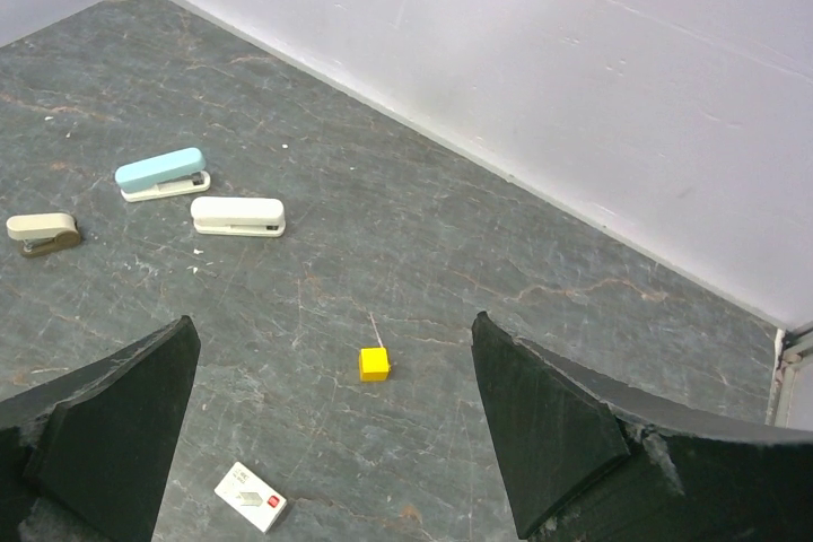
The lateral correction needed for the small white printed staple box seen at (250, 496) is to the left.
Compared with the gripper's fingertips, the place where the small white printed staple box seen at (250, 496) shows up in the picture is lower.
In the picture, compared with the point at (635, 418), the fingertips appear higher.
